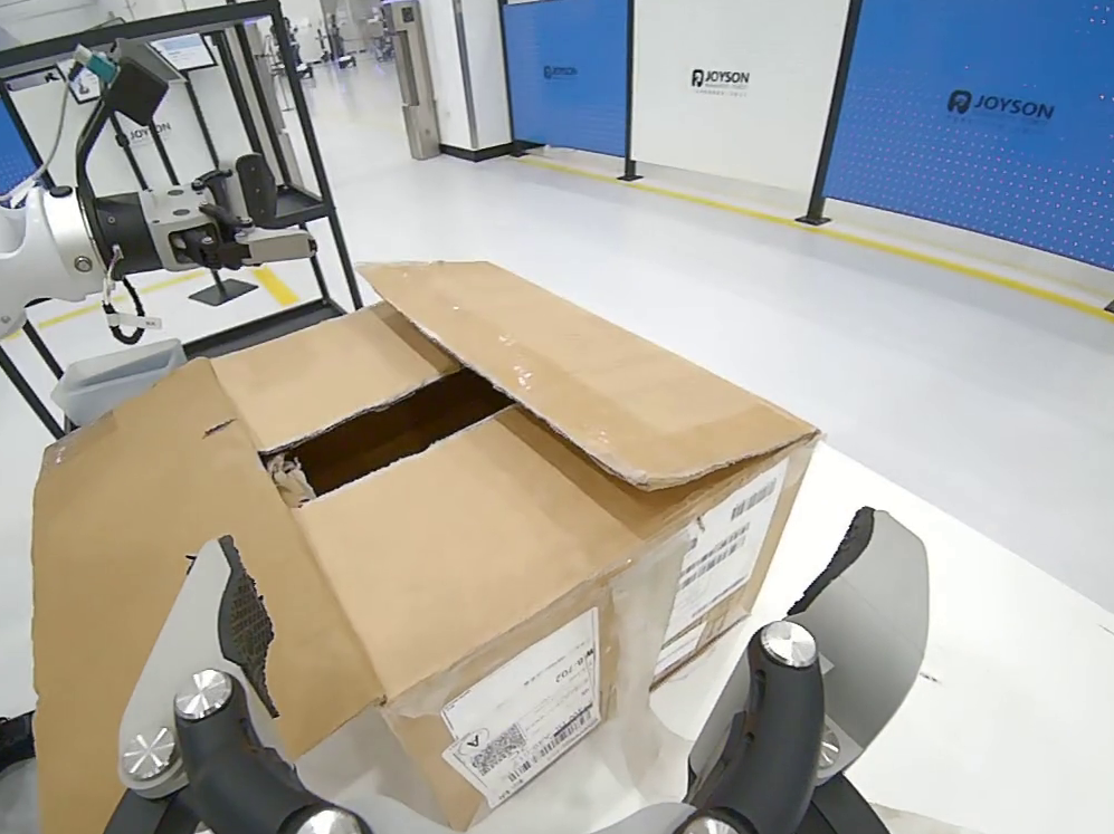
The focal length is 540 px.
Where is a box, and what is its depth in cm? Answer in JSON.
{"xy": [543, 506], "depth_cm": 24.1}
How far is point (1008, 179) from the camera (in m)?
2.069
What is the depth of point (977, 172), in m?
2.155
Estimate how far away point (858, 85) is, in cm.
237.8
